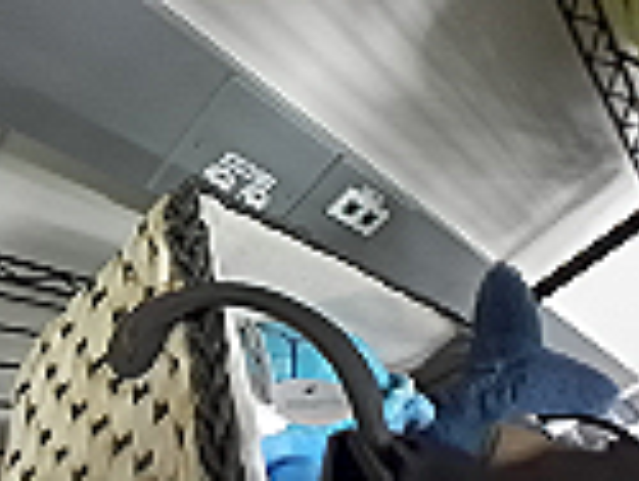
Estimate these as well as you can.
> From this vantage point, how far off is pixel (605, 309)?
~92.9 cm
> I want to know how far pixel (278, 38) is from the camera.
~36.5 cm
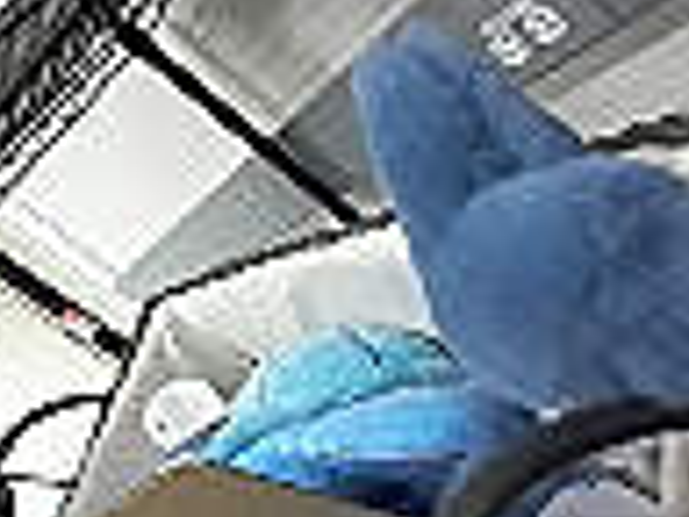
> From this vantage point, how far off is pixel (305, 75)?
~76.2 cm
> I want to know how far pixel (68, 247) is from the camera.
~151.3 cm
